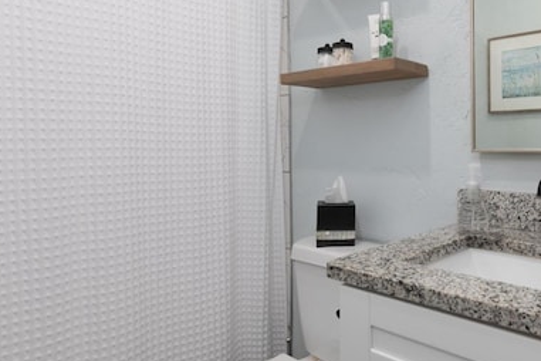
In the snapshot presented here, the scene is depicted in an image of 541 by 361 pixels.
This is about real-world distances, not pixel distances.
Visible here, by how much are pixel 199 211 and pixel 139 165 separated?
0.26 m

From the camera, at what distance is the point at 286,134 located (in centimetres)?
185

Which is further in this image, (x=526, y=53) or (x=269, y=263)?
(x=269, y=263)

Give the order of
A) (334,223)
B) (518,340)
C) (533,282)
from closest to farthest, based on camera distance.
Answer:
1. (518,340)
2. (533,282)
3. (334,223)

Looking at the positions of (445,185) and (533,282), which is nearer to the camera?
(533,282)

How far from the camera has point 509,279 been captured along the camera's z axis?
3.44ft

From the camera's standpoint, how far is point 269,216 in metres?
1.77

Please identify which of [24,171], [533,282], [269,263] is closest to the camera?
[533,282]

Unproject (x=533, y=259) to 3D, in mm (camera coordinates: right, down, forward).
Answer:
(625, 187, 1018)

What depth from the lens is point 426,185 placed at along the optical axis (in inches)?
54.7

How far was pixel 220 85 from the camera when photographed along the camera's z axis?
5.13 ft

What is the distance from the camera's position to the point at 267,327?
69.3 inches

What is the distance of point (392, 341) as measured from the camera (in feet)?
2.86

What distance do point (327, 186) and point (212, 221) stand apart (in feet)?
1.48

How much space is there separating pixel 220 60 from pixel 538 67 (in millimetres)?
998

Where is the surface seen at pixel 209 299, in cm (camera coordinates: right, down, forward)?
(-20, 40, 158)

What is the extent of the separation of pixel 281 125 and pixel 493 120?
0.87m

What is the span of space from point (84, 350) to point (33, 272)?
27 cm

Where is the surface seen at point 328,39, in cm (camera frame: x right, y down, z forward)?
(22, -53, 164)

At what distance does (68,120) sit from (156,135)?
253mm

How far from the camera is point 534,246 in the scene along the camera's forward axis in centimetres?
101

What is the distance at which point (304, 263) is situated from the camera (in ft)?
4.99

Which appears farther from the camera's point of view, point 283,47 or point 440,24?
point 283,47
